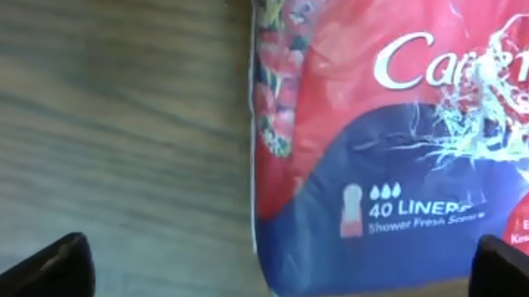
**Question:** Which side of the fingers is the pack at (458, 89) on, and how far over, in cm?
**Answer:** Lining my fingers up with the pack at (458, 89) takes a sideways move of 4.6 cm to the right.

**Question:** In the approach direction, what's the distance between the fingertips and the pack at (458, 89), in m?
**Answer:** The axial distance from the jaws to the pack at (458, 89) is 0.039 m.

